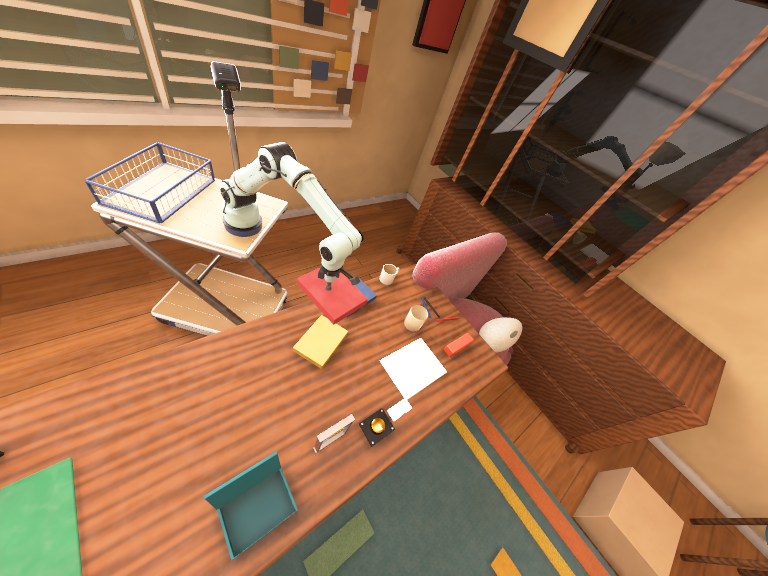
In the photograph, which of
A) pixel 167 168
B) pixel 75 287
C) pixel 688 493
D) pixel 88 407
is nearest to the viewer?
pixel 88 407

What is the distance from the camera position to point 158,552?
790mm

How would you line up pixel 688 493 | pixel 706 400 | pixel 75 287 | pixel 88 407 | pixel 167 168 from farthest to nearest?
pixel 688 493
pixel 75 287
pixel 706 400
pixel 167 168
pixel 88 407

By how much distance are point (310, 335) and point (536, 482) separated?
1.851 meters

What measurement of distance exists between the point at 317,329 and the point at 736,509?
11.039 feet

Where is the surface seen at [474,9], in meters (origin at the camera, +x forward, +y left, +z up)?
(2.454, -0.802, 2.469)

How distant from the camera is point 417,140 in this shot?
3.214 metres

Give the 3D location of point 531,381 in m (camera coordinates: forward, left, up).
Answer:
(2.236, -1.191, -0.755)

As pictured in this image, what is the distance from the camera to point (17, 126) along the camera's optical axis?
4.929 ft

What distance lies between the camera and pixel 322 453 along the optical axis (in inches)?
41.13

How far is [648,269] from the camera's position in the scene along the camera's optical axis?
204.9 centimetres

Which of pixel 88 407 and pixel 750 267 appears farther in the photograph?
pixel 750 267

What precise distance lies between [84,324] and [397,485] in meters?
2.236

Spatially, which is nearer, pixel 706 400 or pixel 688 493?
pixel 706 400

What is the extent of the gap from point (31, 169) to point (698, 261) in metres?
4.224

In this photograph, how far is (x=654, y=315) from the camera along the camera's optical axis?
1.998 m

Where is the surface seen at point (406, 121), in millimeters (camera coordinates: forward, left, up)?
(2929, -238, 1762)

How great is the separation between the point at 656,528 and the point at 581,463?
1.528ft

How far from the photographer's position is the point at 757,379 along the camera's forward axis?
1.787 meters

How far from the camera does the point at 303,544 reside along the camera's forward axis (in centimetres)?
139.8

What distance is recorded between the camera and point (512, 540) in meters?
1.640

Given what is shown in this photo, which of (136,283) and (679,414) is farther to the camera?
(136,283)

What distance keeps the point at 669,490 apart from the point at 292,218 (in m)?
4.005
